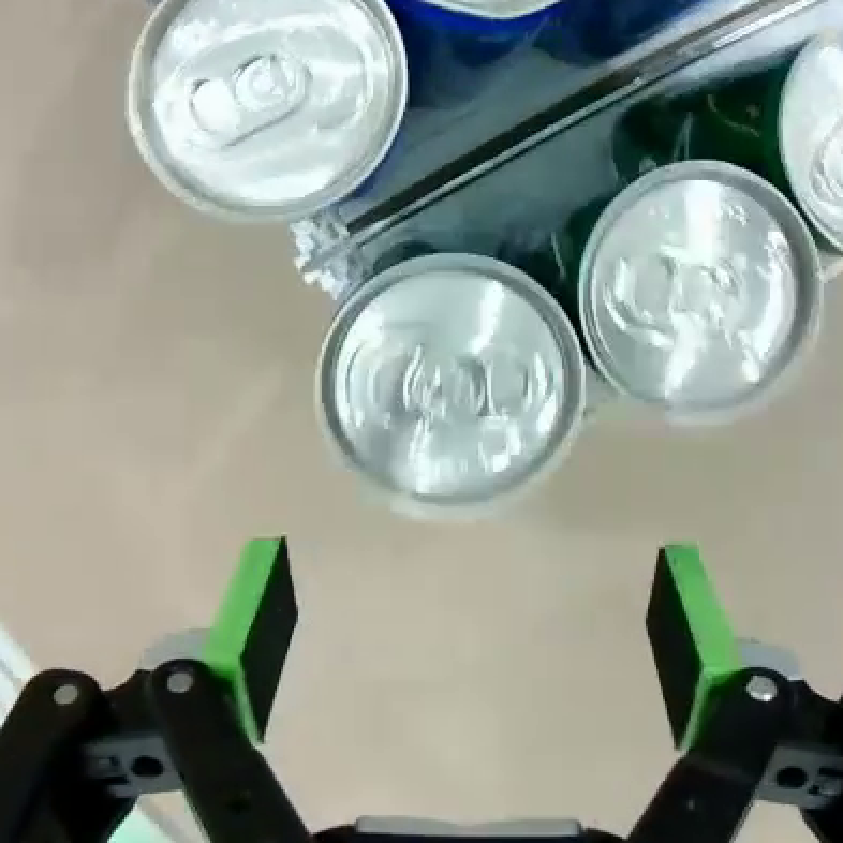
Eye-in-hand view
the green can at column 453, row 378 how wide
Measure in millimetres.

50 mm.

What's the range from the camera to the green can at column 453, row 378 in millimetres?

148 mm.

